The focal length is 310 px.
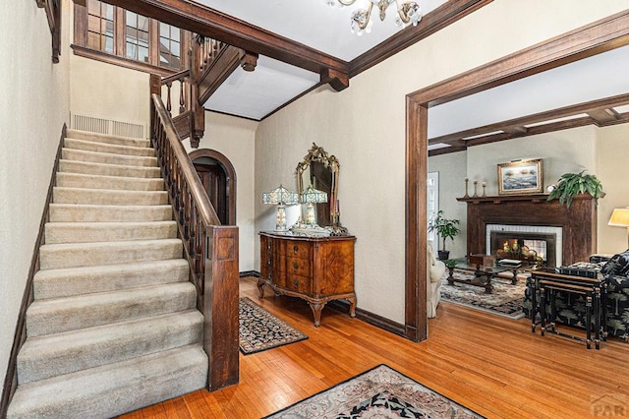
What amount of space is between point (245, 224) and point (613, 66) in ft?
18.4

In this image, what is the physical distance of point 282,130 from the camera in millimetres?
5285

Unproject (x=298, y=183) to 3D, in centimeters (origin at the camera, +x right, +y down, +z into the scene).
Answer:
(-25, -40, 482)

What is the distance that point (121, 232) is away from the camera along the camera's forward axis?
9.36 ft

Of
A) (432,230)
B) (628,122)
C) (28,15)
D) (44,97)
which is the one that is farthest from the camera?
(432,230)

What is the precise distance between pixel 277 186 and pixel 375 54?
2.73 meters

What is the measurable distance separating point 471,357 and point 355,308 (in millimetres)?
1348

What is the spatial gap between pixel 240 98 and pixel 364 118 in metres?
2.34

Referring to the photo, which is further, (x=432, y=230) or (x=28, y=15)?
(x=432, y=230)

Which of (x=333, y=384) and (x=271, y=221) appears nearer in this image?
(x=333, y=384)

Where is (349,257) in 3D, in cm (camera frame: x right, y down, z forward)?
(41, 56, 370)

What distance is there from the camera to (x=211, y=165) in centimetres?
608

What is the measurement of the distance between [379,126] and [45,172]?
3122 millimetres

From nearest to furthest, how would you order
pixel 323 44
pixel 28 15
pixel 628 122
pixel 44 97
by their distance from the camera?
pixel 28 15, pixel 44 97, pixel 323 44, pixel 628 122

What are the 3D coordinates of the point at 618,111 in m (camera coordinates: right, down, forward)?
(4.99, -1.60, 5.15)

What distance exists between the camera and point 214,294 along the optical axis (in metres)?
2.10

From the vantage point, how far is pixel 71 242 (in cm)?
264

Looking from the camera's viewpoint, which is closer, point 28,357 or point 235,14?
point 28,357

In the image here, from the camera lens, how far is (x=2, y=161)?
1.50 meters

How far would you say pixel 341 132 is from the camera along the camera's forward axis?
13.0 ft

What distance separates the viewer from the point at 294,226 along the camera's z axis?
419 centimetres

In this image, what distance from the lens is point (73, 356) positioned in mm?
1885

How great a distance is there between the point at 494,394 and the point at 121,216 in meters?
3.44
